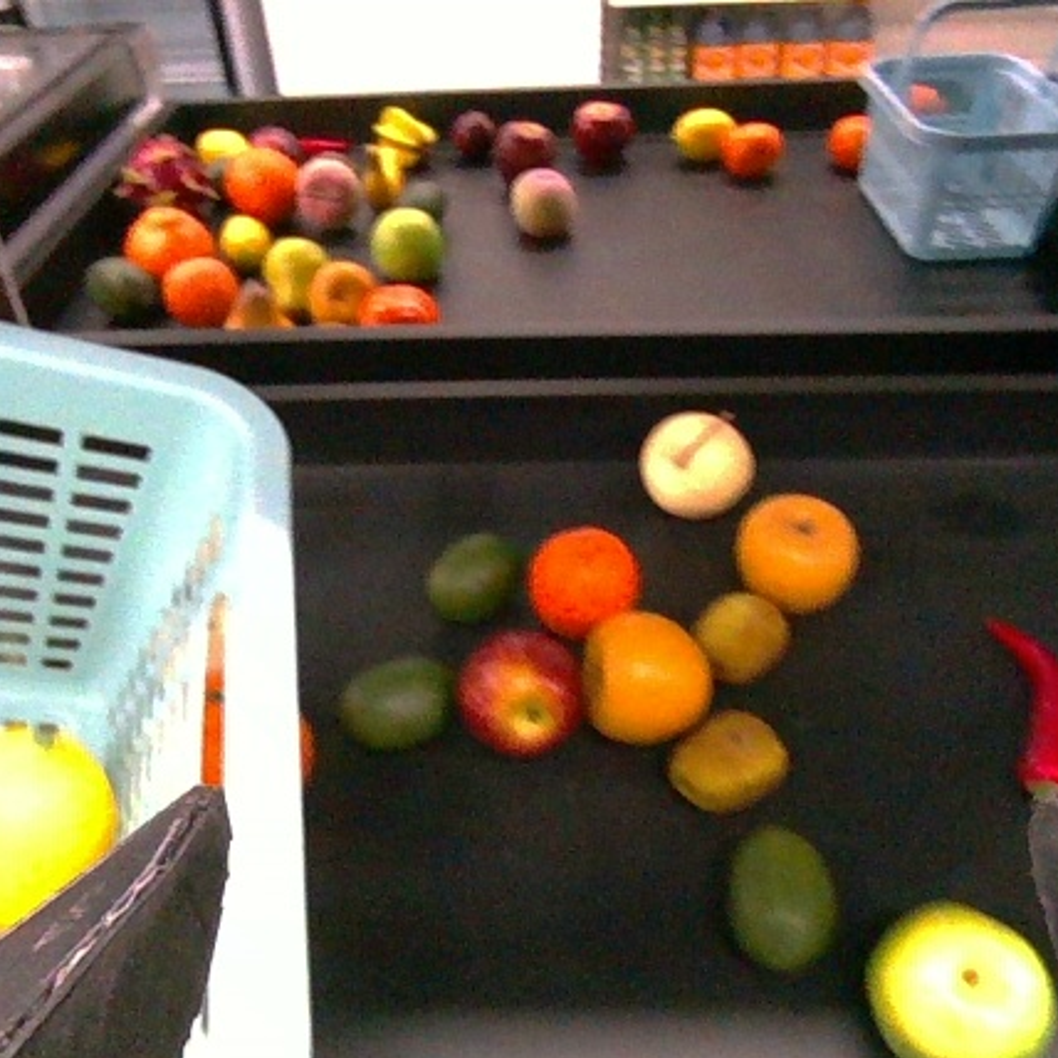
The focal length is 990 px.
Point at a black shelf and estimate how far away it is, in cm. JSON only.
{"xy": [495, 1041], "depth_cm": 53.4}
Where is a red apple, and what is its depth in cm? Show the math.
Location: (520, 690)
Endpoints: (458, 693), (582, 693)
Span in pixels = 582 − 458 = 124 px
Real span ≈ 8.4 cm
Depth = focal length × real span ÷ span in pixels = 990 × 8.4 ÷ 124 = 67.1 cm
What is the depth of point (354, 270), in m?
1.074
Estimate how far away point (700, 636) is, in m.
0.727
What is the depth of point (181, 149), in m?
1.356
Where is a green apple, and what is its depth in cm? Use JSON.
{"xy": [960, 992], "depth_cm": 48.5}
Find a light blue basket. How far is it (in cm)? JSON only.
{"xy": [50, 547], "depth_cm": 40.6}
